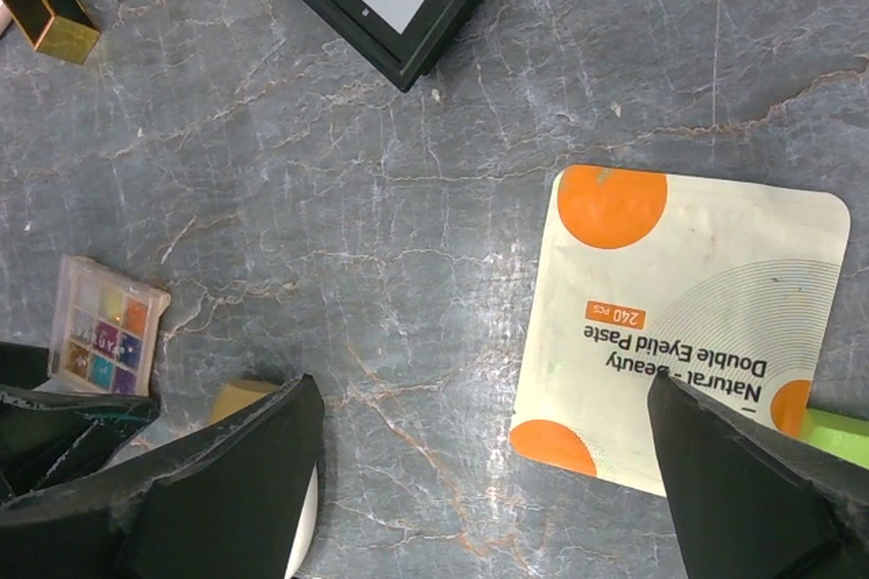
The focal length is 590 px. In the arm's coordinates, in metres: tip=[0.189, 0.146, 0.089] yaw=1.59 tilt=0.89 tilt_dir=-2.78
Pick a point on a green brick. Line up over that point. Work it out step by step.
Green brick: at (864, 443)
Where the gripper would land: (565, 354)
Offset right in the picture ≈ 0.095 m
Offset up in the picture ≈ -0.019 m
Picture right, in the arm's axes = (cos(yaw), sin(yaw)) = (cos(1.59), sin(1.59)) = (-0.019, 1.000)
Picture up, in the arm's axes = (-sin(yaw), cos(yaw)) = (-1.000, -0.019)
Move = offset right × picture right + offset up × picture up = 0.095 × (-0.019, 1.000) + (-0.019) × (-1.000, -0.019) = (0.017, 0.095) m
Target = tip + move = (0.189, 0.146) + (0.017, 0.095) = (0.206, 0.241) m
Distance to move = √(0.017² + 0.095²) = 0.097 m
Already lined up (within 0.02 m)? 0.097 ≥ 0.02, so no
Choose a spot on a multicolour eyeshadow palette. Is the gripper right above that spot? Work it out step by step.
Multicolour eyeshadow palette: at (109, 308)
Where the gripper would land: (565, 354)
Offset right in the picture ≈ -0.253 m
Offset up in the picture ≈ 0.014 m
Picture right, in the arm's axes = (cos(yaw), sin(yaw)) = (cos(1.59), sin(1.59)) = (-0.019, 1.000)
Picture up, in the arm's axes = (-sin(yaw), cos(yaw)) = (-1.000, -0.019)
Move = offset right × picture right + offset up × picture up = -0.253 × (-0.019, 1.000) + 0.014 × (-1.000, -0.019) = (-0.009, -0.253) m
Target = tip + move = (0.189, 0.146) + (-0.009, -0.253) = (0.180, -0.107) m
Distance to move = √((-0.009)² + (-0.253)²) = 0.253 m
Lined up (within 0.02 m)? 0.253 ≥ 0.02, so no
